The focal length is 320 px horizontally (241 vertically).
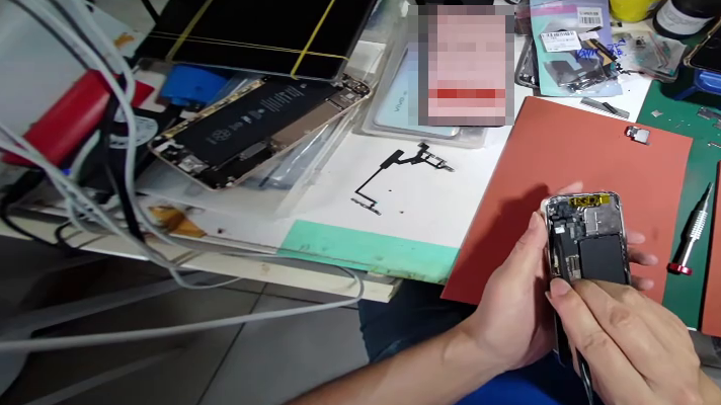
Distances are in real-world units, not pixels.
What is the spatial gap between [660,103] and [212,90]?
0.423m

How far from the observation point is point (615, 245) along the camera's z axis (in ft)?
0.738

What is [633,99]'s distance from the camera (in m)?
0.247

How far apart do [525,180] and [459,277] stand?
0.406 feet

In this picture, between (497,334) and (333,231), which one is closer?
(497,334)

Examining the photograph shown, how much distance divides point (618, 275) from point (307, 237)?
0.264 m

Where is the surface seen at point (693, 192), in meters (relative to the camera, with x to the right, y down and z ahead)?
(0.310, 0.003, 0.228)

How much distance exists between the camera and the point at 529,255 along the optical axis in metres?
0.217

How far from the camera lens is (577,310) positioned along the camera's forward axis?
0.182 meters

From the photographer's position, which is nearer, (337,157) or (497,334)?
(497,334)

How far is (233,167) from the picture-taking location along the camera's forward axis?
328mm

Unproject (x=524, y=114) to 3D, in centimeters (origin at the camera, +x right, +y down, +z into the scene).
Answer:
(14.5, -10.9, 28.0)

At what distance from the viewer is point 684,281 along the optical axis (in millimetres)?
234

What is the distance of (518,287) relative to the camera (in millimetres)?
215

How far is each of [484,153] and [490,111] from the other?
5.4 centimetres

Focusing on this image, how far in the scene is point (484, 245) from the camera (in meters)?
0.291

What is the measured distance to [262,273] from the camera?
15.43 inches

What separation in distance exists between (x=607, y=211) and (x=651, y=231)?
0.073 m

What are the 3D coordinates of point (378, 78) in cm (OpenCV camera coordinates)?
(0.8, -14.7, 30.3)

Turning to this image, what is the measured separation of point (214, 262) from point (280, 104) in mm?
204
